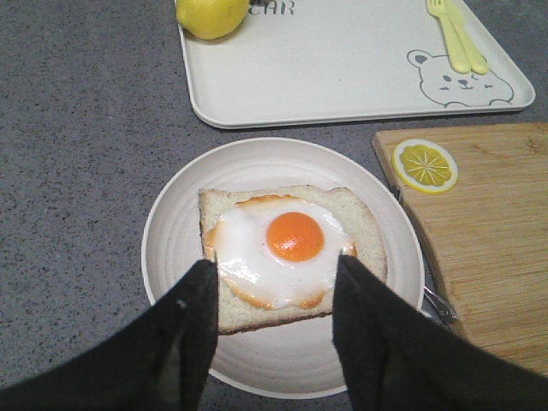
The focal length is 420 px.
What is the depth value of the spot at pixel x=73, y=253 in cm? A rough figure will do. 30 centimeters
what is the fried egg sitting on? the fried egg is on a slice of bread.
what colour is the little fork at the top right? pale yellow
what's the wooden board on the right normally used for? it's normally used for cutting or serving food on.
